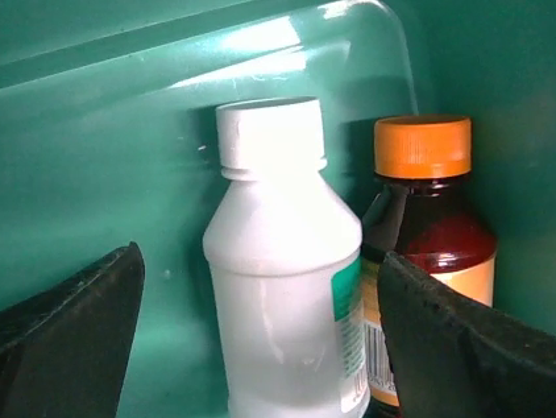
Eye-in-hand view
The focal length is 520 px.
the surface at column 501, row 201 camera distance	15 cm
the surface at column 107, row 364 camera depth	12 cm
the surface at column 24, row 282 distance from viewpoint	16 cm
the surface at column 96, row 346 or the surface at column 291, row 59 in front	The surface at column 96, row 346
range the surface at column 96, row 346 to the surface at column 501, row 201	12 cm
the surface at column 66, row 342 distance from lens	10 cm
the surface at column 460, row 360 z-depth	9 cm
